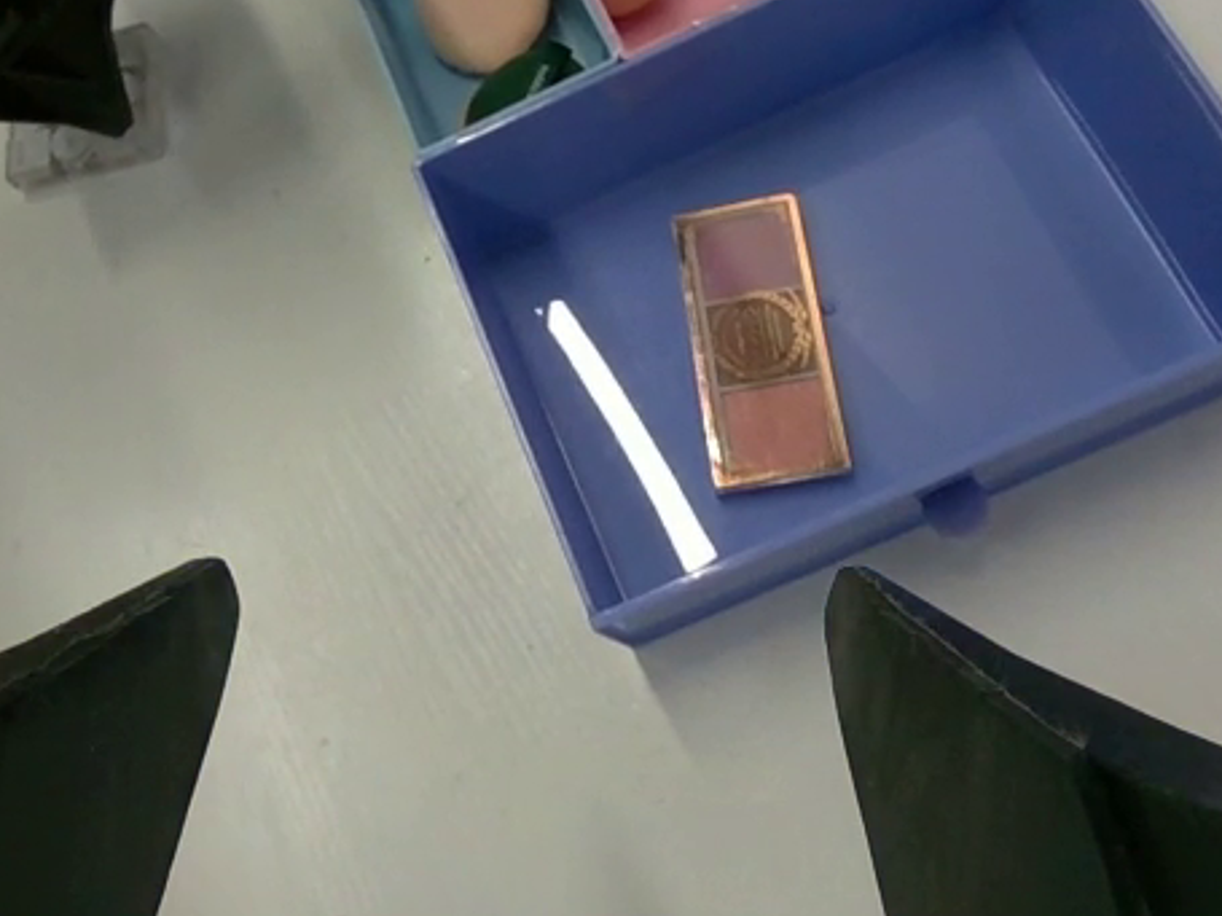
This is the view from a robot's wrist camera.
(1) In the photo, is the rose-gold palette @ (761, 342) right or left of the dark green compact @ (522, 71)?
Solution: right
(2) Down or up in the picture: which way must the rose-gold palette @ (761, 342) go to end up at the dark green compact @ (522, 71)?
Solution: up
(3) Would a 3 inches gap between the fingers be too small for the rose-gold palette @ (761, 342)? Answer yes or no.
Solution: no
